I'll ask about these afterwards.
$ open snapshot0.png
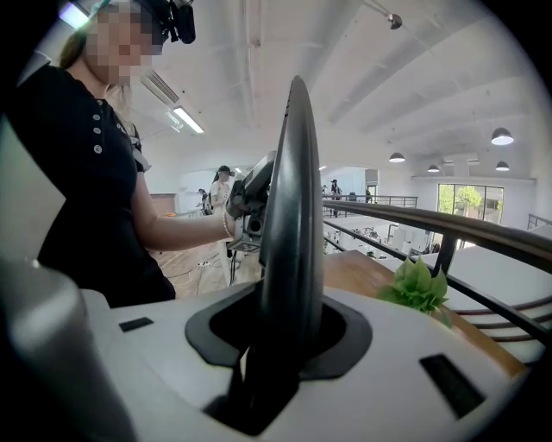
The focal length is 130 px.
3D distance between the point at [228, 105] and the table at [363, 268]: 12.6 feet
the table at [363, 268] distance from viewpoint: 1.8 feet
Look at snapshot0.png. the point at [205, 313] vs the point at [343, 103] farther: the point at [343, 103]
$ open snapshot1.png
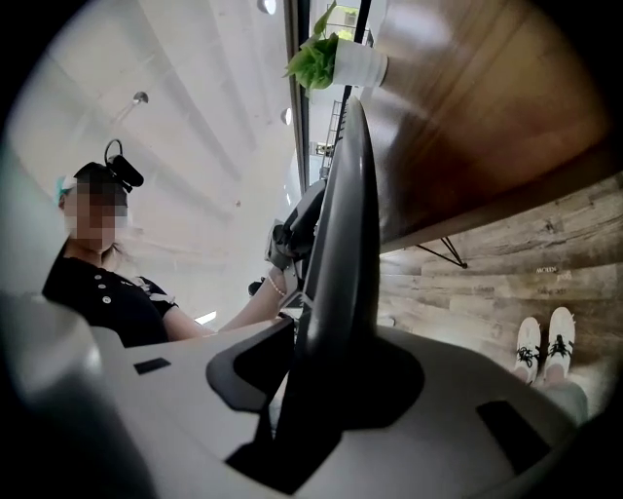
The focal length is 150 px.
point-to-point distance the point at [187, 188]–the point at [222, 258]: 7.0 feet
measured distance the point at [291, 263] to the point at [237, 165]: 15.9 feet
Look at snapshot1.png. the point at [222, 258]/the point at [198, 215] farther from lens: the point at [222, 258]
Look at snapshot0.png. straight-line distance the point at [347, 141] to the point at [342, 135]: 0.9 feet
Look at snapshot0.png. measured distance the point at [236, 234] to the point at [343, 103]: 13.7 feet
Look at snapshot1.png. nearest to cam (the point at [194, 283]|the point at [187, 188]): the point at [187, 188]
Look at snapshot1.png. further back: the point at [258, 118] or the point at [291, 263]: the point at [258, 118]
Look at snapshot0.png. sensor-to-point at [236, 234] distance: 0.7 feet
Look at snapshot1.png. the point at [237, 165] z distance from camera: 12.3 feet
